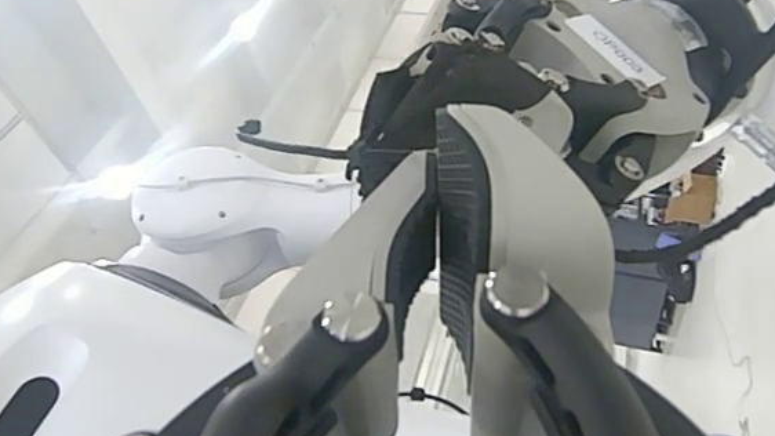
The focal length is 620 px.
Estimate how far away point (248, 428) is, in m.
0.068
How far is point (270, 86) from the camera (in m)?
5.560
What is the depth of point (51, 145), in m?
4.053
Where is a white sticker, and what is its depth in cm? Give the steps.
Position in the image: (612, 50)
Edge pixels: (575, 17), (655, 85)
Apparent span = √((655 - 575)² + (85 - 17)²) = 105 px
Actual span ≈ 3.5 cm
Depth = focal length · actual span / apparent span = 620 · 3.5 / 105 = 20.7 cm
